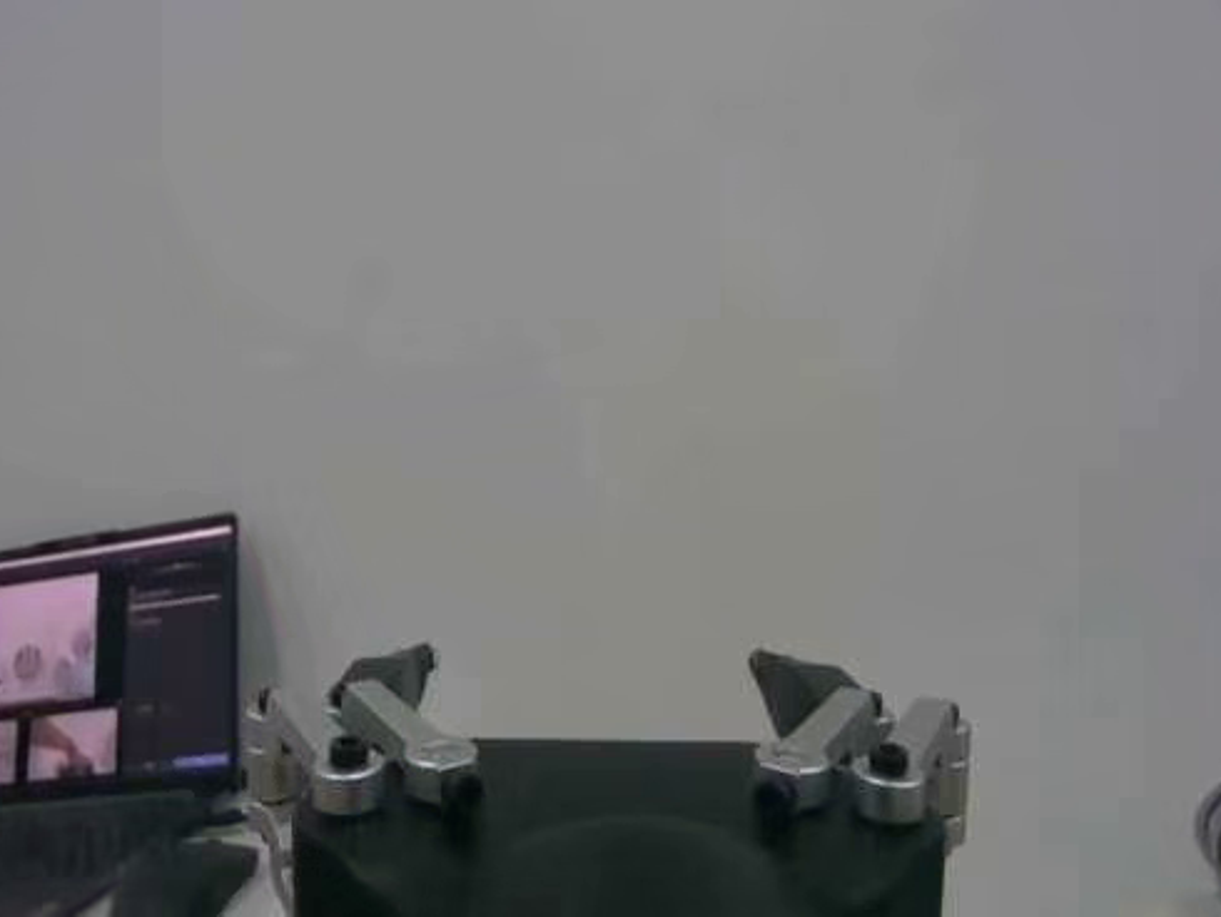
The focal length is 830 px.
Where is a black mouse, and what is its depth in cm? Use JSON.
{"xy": [180, 880], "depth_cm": 49.0}
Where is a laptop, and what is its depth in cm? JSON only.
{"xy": [76, 718], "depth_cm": 75.2}
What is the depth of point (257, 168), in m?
0.811
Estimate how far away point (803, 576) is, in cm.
69.4
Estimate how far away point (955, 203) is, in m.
0.683
